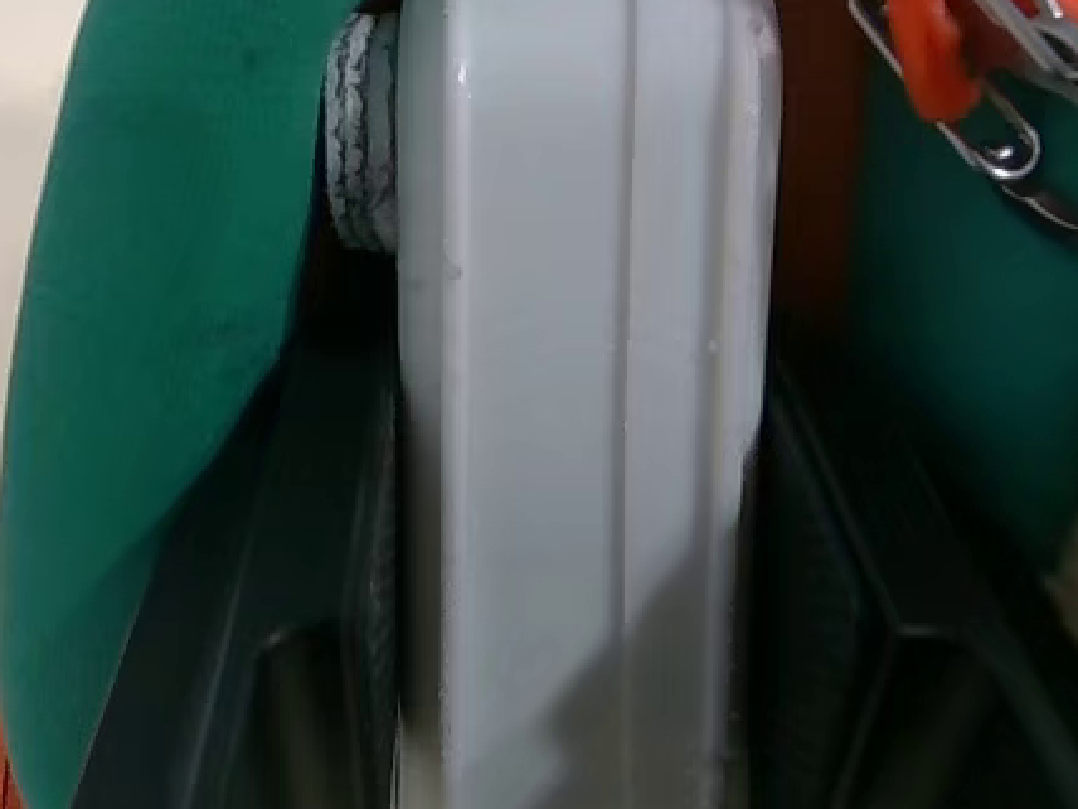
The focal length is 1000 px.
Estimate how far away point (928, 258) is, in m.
0.07
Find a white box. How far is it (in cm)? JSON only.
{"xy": [583, 414], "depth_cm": 6.9}
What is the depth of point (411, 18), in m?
0.07
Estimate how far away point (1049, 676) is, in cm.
5.8
